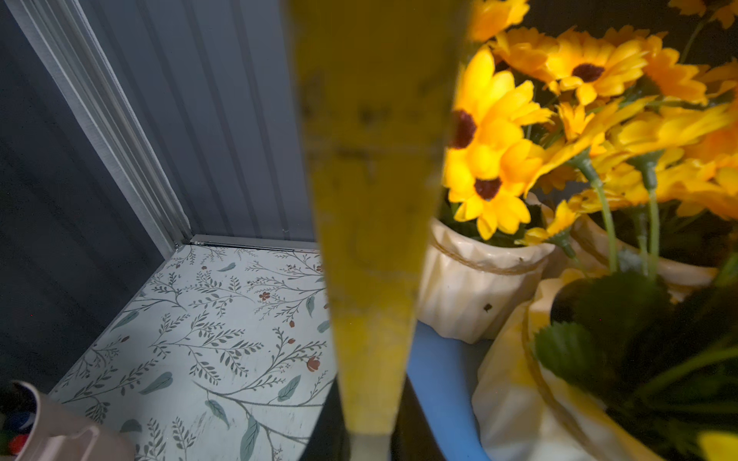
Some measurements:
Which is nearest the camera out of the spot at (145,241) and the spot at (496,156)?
The spot at (496,156) is closest.
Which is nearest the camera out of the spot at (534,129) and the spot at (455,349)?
The spot at (534,129) is closest.
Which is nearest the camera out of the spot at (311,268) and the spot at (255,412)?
The spot at (255,412) is closest.
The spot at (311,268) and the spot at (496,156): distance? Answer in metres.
0.36 m
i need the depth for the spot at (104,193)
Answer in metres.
Estimated at 0.38 m.
